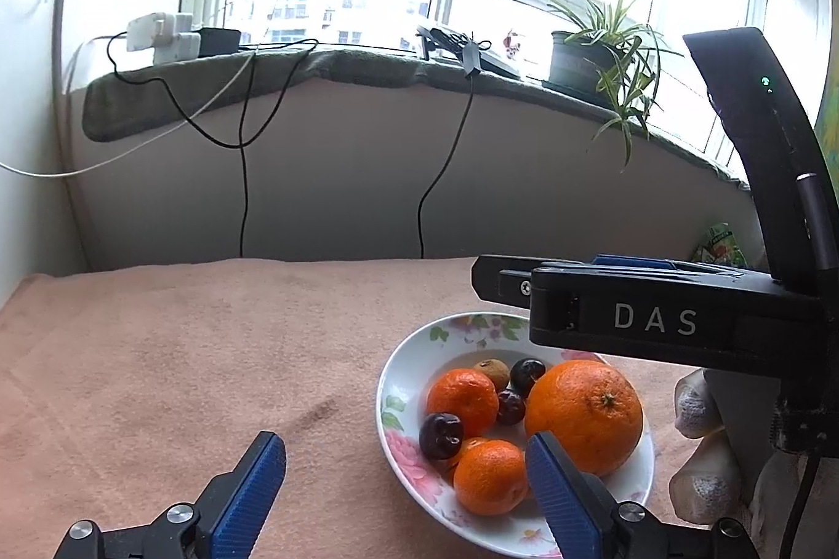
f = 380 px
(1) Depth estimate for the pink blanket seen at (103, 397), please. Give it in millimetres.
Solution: About 198 mm.
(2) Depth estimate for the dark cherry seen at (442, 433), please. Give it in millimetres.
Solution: About 185 mm.
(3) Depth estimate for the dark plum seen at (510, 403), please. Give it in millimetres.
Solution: About 223 mm.
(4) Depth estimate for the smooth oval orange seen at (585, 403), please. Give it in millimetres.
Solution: About 183 mm.
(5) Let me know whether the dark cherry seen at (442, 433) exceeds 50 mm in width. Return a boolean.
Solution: False
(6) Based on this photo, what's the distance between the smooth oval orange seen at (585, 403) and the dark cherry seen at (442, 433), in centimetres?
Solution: About 7.8 cm.
